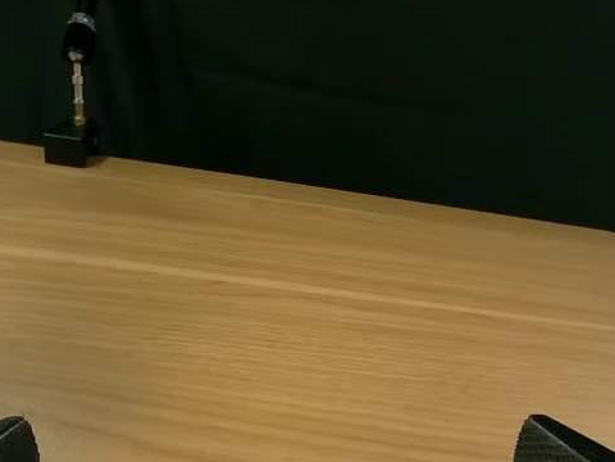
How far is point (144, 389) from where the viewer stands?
28.8 cm

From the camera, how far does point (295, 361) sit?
13.26 inches

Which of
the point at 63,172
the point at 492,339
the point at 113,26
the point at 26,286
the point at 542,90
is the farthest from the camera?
the point at 542,90

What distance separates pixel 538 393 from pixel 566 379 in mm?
37

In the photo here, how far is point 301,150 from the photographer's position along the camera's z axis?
2.363 feet

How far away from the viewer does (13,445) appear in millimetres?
82

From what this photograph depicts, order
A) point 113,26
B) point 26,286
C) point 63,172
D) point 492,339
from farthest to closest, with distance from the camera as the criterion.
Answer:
point 113,26 > point 63,172 > point 492,339 > point 26,286

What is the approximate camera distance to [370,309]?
0.409 metres

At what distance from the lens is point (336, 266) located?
0.462m

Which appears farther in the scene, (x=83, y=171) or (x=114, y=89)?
(x=114, y=89)

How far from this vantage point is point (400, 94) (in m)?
0.690

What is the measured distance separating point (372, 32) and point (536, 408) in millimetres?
491

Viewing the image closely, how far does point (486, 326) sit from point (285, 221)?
0.727 feet

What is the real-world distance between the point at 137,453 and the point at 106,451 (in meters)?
0.016

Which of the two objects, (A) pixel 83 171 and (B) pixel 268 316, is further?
(A) pixel 83 171

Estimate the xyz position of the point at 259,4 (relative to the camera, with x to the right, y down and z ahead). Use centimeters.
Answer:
(-6.1, -28.2, 63.4)

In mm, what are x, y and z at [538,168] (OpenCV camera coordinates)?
(331, -88, 744)

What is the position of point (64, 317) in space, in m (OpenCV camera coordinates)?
(-0.169, 0.060, 0.331)

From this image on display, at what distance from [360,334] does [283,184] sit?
0.280 m

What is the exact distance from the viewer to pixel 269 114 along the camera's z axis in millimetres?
697

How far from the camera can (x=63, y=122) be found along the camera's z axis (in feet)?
1.909

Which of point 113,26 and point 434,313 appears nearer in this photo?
point 434,313

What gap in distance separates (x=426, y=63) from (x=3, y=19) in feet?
1.788
